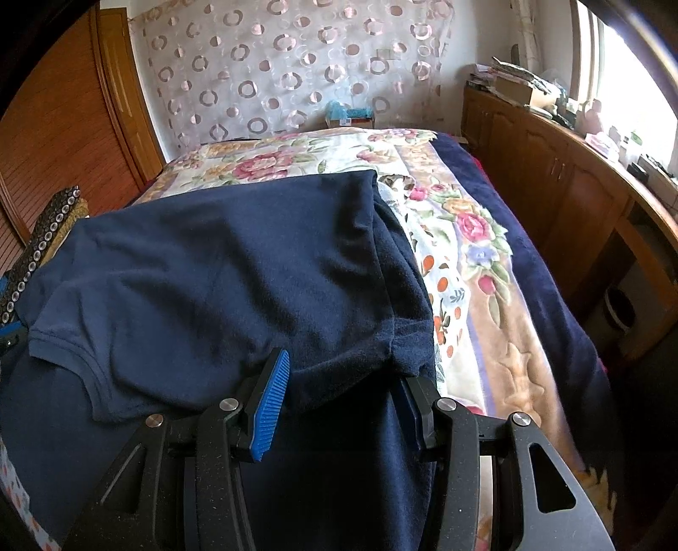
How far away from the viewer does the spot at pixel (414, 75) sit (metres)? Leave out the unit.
1.43
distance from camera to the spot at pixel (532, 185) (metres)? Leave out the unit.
1.08
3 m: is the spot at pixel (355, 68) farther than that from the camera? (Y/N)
N
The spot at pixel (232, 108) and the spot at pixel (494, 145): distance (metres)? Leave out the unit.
1.89
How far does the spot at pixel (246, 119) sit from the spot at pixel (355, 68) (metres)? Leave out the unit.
0.91
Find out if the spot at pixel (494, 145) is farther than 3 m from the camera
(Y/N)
N
